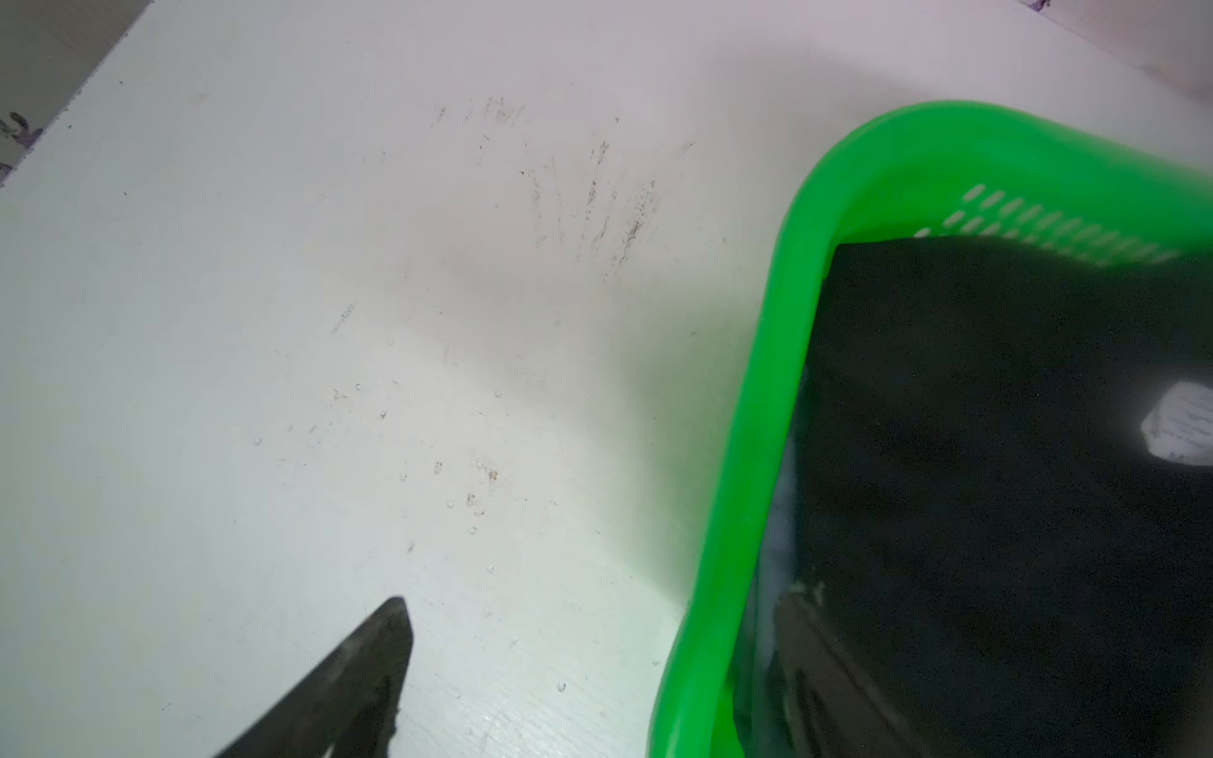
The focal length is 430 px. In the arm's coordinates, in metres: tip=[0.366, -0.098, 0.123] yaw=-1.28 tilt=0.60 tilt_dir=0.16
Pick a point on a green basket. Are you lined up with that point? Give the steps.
Green basket: at (945, 167)
Spot straight below the gripper: (579, 515)
Offset right in the image: about 0.125 m
Offset up in the image: about 0.123 m
Image right, in the arm's axes = (cos(yaw), sin(yaw)) = (cos(-1.28), sin(-1.28)) = (0.287, -0.958)
Image up, in the arm's axes = (-sin(yaw), cos(yaw)) = (0.958, 0.287)
Move = offset right * image right + offset up * image up = 0.125 * (0.287, -0.958) + 0.123 * (0.958, 0.287) = (0.154, -0.084) m
Target = tip + move = (0.366, -0.098) + (0.154, -0.084) = (0.520, -0.182) m
Distance to move = sqrt(0.154^2 + (-0.084)^2) = 0.175 m
Lined up (within 0.02 m)? 0.175 >= 0.02, so no
